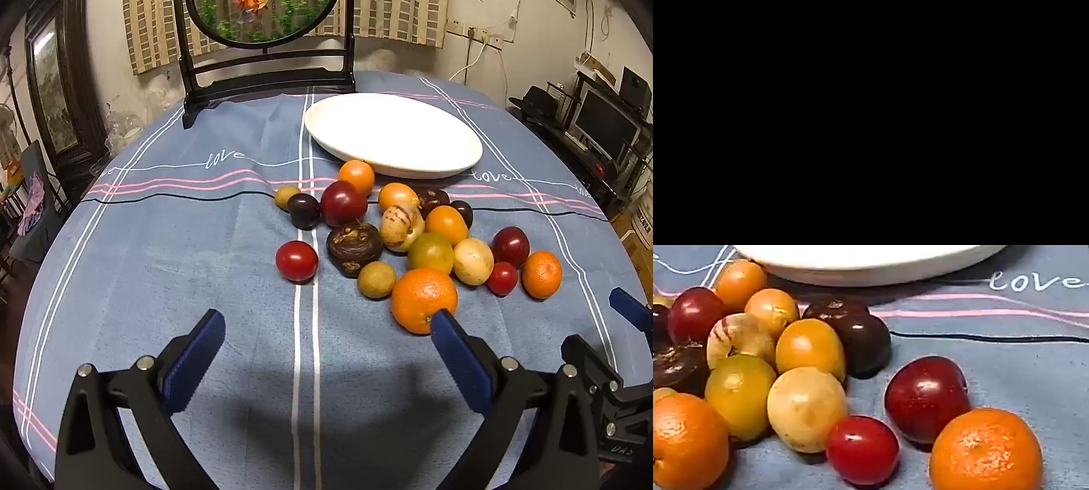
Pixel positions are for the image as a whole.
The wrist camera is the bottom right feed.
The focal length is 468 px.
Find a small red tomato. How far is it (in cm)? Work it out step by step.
Location: (863, 449)
Edges: (835, 427), (892, 475)
Apparent size = √((892 − 835)² + (475 − 427)²) = 75 px
Real size ≈ 3.1 cm
Depth = focal length × real size ÷ apparent size = 468 × 3.1 ÷ 75 = 19.3 cm
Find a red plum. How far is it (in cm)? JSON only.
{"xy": [927, 398], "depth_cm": 19.7}
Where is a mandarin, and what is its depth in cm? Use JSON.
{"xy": [984, 462], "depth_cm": 16.7}
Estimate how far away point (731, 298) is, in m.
0.28
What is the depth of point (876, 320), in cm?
24.7
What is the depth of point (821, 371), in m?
0.21
